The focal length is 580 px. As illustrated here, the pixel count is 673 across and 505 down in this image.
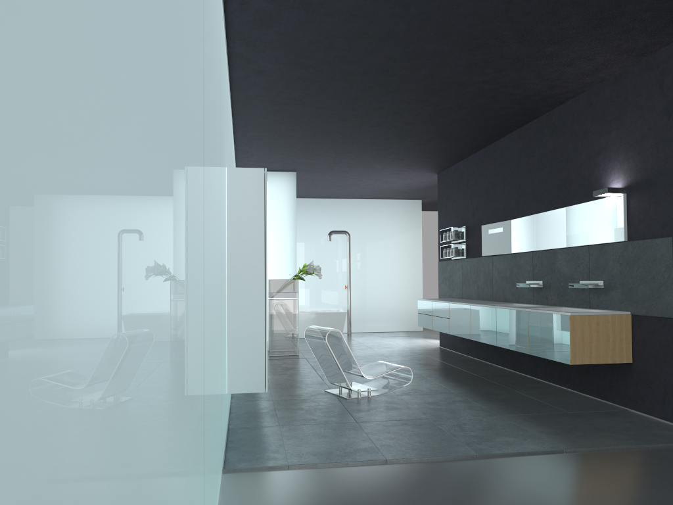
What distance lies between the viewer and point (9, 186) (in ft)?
1.44

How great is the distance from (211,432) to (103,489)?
242 centimetres

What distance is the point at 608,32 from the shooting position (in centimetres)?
554

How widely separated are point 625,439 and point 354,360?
3.09 meters

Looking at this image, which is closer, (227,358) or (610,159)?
(227,358)

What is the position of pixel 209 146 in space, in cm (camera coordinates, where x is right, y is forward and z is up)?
(-65, 296, 60)

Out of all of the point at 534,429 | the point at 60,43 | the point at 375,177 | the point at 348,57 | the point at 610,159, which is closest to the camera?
the point at 60,43

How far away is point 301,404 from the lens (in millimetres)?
6842

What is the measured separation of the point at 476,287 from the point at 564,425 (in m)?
5.05

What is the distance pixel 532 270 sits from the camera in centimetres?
859

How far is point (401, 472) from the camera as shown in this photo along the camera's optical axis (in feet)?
14.6

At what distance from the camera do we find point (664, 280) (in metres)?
5.88

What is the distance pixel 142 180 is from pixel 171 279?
0.43m

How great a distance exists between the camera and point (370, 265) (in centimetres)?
1647

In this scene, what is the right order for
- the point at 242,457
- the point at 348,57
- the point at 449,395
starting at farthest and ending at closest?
the point at 449,395
the point at 348,57
the point at 242,457

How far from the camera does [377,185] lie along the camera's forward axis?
46.6 ft

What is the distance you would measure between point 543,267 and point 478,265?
2.35 m

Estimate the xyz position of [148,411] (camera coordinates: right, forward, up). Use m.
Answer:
(-0.34, 1.06, -0.27)

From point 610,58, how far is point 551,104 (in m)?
1.59

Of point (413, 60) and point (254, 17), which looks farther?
point (413, 60)

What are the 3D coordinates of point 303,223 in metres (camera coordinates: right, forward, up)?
(-0.91, 16.21, 1.17)

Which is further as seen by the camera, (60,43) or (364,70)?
(364,70)

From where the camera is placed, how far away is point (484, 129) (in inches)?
356
